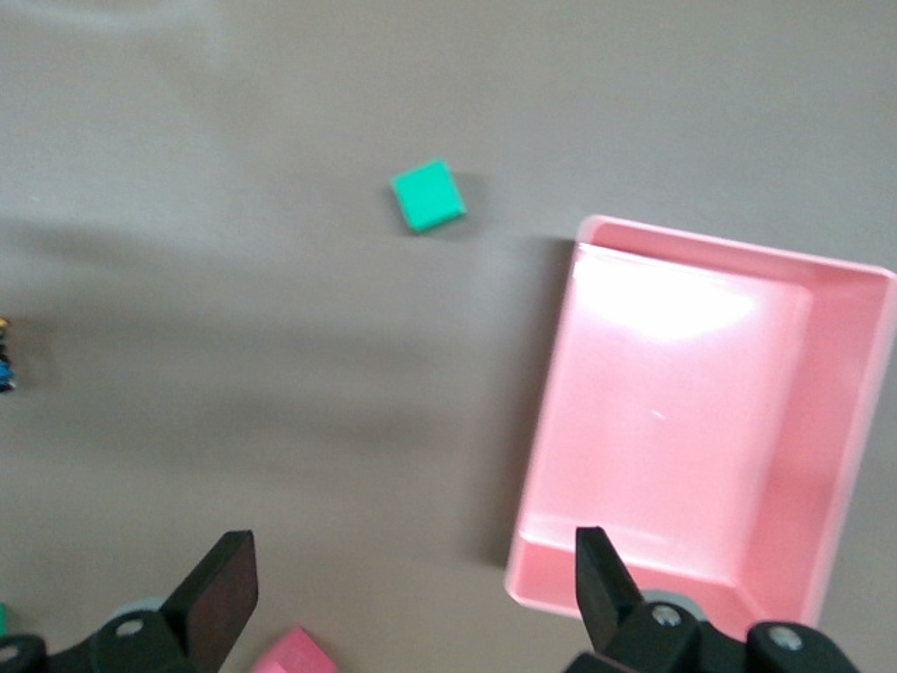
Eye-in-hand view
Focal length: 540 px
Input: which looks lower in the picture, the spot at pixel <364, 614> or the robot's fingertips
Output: The spot at pixel <364, 614>
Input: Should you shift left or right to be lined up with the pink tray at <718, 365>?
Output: Right
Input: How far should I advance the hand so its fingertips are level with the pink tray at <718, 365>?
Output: 349 mm
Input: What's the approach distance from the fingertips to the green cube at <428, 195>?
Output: 332 mm
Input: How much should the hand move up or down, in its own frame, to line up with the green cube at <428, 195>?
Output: Up: 148 mm
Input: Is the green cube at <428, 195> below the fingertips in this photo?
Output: No
